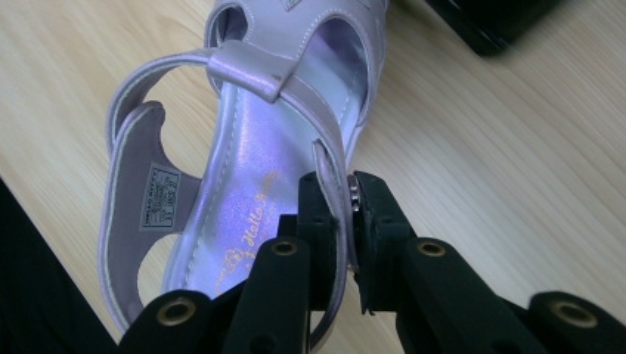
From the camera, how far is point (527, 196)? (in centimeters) 16.7 cm
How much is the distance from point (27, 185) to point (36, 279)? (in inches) 2.2 in
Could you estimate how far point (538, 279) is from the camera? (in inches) 6.5 in
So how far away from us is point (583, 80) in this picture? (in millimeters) 169 mm
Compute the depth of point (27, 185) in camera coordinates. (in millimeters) 190 mm
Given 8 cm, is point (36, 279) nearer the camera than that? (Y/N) N
